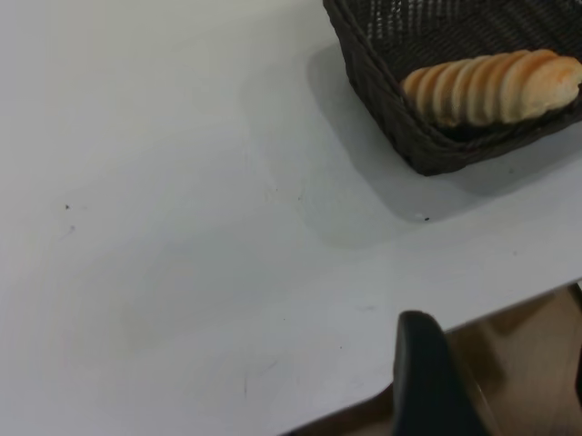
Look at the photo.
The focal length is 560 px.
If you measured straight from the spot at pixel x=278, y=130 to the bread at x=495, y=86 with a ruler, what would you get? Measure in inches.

About 7.4in apart.

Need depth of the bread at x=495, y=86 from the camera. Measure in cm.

Approximately 37.7cm.

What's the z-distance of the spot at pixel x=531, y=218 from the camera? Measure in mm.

456mm from the camera.

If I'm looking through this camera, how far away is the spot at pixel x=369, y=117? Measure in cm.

Its depth is about 49.6cm.

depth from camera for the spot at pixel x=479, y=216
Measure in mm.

457mm from the camera.

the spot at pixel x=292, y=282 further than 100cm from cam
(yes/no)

No.

